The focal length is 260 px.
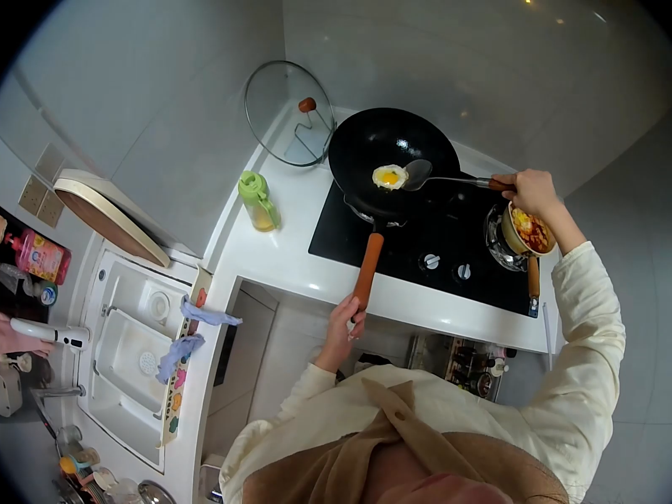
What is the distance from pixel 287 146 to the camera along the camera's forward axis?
2.424 feet

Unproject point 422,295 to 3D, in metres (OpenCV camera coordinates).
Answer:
(0.214, 0.106, 0.609)

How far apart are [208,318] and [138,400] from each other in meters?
0.482

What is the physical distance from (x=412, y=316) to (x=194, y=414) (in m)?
0.605

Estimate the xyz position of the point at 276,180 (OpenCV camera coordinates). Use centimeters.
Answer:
(-17.3, -20.8, 71.8)

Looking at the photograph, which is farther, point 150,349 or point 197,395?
point 150,349

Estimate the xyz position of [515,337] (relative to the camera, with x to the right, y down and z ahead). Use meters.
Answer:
(0.520, 0.240, 0.588)

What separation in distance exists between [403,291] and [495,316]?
0.284m

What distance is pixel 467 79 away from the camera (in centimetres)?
69.9

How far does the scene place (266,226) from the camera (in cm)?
62.3

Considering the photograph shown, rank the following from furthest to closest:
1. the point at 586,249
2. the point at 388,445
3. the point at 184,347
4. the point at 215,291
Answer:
the point at 215,291 > the point at 184,347 > the point at 586,249 > the point at 388,445

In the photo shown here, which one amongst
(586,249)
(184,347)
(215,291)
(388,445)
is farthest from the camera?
(215,291)

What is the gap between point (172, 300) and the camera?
0.764 metres

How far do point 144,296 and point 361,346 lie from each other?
3.502 feet

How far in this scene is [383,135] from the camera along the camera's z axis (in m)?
0.602

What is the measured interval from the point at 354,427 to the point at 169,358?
43.2cm

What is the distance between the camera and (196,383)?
0.503 metres

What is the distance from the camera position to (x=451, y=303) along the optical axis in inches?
23.75

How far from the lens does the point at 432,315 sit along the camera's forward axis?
59.6 centimetres

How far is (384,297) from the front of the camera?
1.993 ft

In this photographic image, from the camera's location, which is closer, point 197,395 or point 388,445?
point 388,445

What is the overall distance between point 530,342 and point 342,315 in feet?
2.052
